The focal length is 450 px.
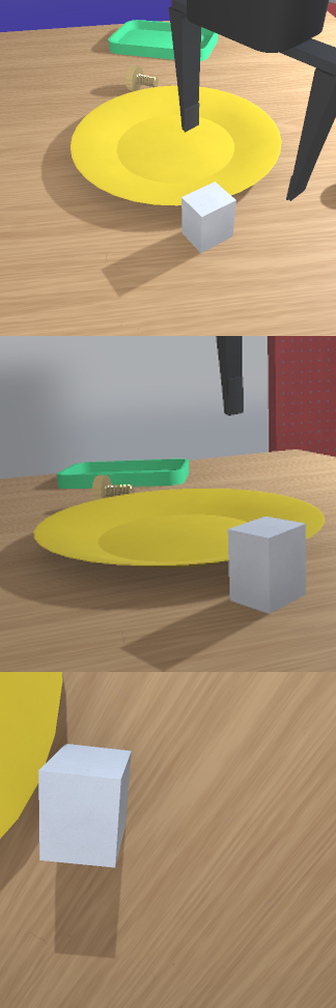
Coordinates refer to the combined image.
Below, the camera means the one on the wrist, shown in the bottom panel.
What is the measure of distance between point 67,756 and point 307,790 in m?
0.118

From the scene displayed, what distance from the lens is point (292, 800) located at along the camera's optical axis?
8.96 inches

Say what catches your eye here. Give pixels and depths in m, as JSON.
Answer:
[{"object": "block", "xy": [83, 805], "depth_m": 0.179}]

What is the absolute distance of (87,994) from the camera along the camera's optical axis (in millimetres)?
281

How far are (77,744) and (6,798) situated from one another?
0.042 m

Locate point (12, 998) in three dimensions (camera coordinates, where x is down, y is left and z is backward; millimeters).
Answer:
(99, 97, -283)

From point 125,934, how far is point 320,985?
12.5 centimetres

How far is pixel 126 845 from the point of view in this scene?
0.239 meters

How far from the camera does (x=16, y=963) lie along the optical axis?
0.891ft

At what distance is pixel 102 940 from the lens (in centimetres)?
26.4

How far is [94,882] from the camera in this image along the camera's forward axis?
0.248 metres

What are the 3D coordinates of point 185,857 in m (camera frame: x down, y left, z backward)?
(0.010, -0.009, -0.242)

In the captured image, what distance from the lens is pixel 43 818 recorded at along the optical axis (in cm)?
18.1

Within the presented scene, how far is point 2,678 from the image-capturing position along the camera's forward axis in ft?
0.633

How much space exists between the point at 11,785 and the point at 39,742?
25mm
